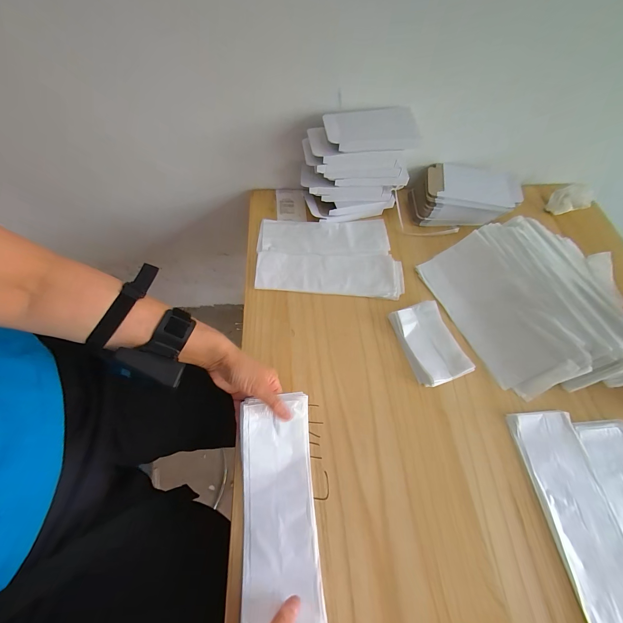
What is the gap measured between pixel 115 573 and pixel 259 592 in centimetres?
16.3

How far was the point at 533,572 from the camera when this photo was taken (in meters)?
0.320

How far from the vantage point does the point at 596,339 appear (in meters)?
0.385

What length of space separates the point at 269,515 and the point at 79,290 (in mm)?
327

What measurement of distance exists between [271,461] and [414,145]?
523mm

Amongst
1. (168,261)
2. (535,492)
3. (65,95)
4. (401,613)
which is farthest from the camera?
(168,261)

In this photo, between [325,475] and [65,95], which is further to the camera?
[65,95]

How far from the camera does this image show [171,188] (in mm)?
592

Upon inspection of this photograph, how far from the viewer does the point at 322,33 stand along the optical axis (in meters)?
0.292

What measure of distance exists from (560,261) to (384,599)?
536mm

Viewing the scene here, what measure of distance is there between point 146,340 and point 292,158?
0.439 meters

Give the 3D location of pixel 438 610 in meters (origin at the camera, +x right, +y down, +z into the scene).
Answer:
(0.136, 0.323, 0.299)

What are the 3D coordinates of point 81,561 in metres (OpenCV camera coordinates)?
(-0.248, 0.269, 0.300)

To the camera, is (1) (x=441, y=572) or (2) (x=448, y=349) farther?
(2) (x=448, y=349)

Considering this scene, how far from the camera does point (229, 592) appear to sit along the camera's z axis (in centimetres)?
29.9

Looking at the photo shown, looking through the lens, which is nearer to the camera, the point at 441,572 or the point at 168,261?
the point at 441,572

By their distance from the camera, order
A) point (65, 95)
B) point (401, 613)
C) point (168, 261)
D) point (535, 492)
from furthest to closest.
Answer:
point (168, 261), point (65, 95), point (535, 492), point (401, 613)

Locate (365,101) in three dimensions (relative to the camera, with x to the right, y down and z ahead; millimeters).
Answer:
(86, -335, 443)

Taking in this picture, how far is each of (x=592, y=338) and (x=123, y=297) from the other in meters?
0.601

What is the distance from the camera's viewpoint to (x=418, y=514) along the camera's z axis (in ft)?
1.126

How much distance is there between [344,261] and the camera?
51.8cm

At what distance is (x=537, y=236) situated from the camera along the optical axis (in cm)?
48.1

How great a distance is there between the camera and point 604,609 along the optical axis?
30.2 centimetres
